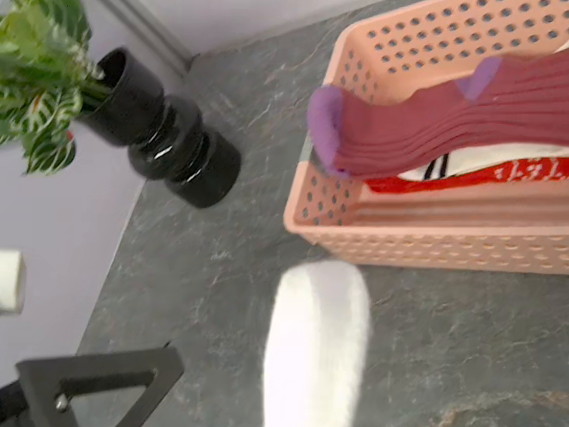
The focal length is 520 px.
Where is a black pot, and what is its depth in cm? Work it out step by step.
Pixel: (179, 152)
Edges: (109, 94), (231, 188)
Size in the image = √((231 − 109)² + (188 − 94)²) = 154 px
Physical size ≈ 17.3 cm
Distance = focal length × physical size / size in the image = 520 × 17.3 / 154 = 58.4 cm
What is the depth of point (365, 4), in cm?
63.8
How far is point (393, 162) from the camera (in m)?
0.442
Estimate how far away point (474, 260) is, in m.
0.381
